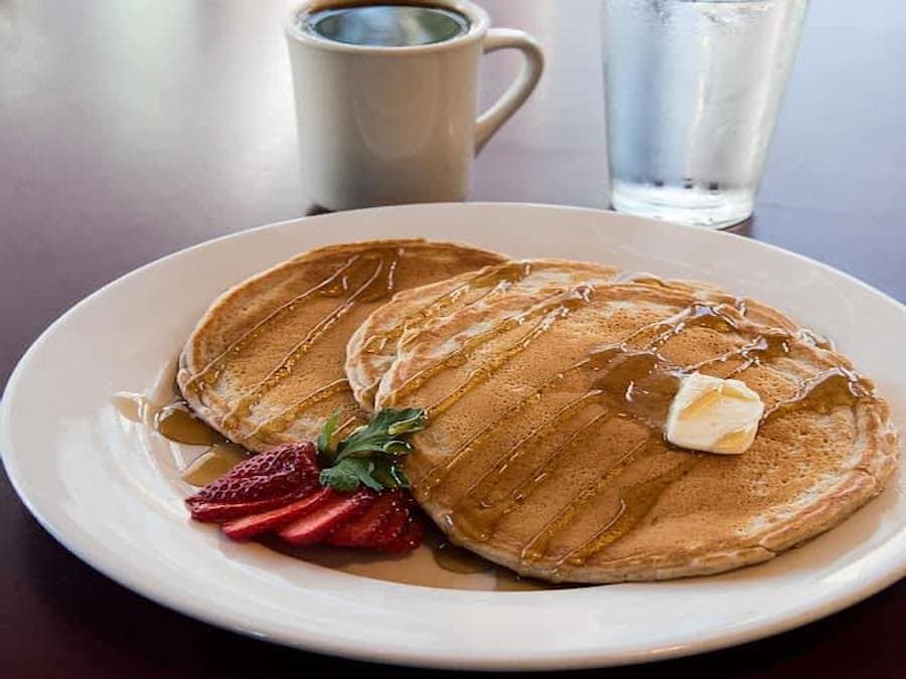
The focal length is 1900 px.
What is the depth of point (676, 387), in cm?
61.6
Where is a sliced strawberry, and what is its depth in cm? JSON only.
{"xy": [259, 484], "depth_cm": 57.9}
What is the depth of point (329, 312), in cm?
68.9
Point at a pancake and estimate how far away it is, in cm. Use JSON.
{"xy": [602, 444], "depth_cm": 59.3}
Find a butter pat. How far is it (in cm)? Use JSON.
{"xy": [714, 414], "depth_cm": 59.2}
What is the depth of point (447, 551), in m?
0.58
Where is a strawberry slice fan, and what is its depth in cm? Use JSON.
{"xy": [323, 491], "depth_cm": 57.8}
